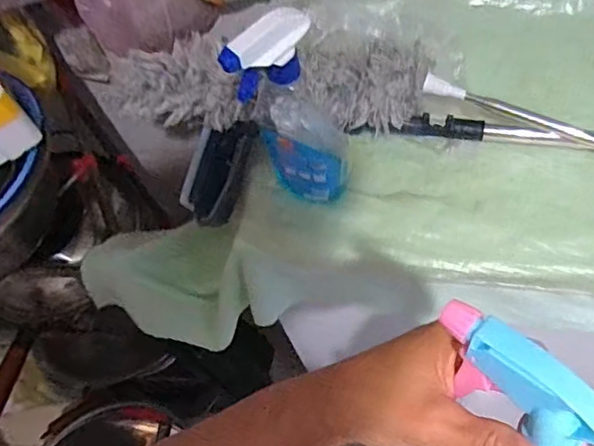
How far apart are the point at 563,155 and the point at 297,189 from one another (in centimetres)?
31.6

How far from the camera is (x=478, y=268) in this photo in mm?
579

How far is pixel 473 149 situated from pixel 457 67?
11.3cm

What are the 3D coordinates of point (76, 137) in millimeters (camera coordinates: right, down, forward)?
(-351, -134, 982)

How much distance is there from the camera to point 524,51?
726mm

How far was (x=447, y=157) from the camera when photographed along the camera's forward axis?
0.66 m

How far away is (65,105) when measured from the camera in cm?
102.2

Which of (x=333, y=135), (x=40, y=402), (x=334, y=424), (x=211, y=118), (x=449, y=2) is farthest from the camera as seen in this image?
(x=40, y=402)

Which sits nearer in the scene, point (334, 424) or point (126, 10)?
point (334, 424)

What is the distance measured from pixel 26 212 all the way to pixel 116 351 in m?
0.61

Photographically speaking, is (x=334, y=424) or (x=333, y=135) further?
(x=333, y=135)

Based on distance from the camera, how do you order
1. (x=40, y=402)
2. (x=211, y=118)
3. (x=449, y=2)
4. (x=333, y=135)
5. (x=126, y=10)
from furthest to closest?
(x=40, y=402) → (x=126, y=10) → (x=449, y=2) → (x=211, y=118) → (x=333, y=135)

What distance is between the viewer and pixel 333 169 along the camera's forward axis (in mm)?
614

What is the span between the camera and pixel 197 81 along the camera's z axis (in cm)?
67.4

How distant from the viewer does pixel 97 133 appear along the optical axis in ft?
3.63

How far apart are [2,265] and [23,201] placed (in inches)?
3.85

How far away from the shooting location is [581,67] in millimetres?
697

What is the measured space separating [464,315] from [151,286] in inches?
24.75

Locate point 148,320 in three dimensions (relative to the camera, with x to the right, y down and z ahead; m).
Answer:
(-0.208, 0.142, 0.824)

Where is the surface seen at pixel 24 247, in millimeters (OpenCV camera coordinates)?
(-353, 37, 792)

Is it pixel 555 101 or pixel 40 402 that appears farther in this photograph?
pixel 40 402

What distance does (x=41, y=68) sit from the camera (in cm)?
98.1

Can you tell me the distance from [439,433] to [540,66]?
0.62m
